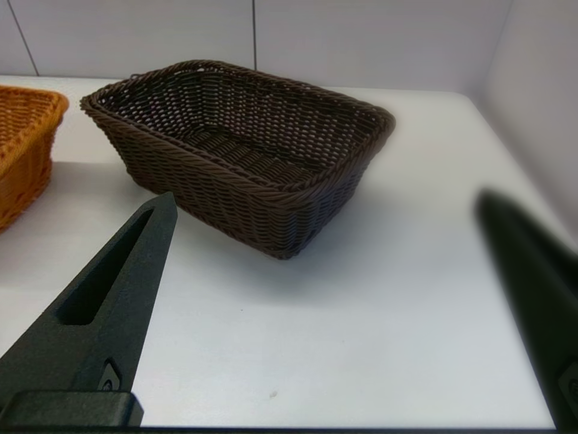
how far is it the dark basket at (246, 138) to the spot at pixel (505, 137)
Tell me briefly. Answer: Looks like 41 cm.
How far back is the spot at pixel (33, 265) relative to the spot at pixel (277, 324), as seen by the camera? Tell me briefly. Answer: The spot at pixel (33, 265) is 5 cm farther back.
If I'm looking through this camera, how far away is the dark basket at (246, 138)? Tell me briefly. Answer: 52 cm, roughly.
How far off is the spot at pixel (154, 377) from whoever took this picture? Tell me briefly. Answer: I'd say 29 cm.
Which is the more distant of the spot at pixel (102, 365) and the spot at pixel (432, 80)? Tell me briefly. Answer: That would be the spot at pixel (432, 80).
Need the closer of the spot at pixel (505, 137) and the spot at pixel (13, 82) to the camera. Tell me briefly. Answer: The closer one is the spot at pixel (505, 137).
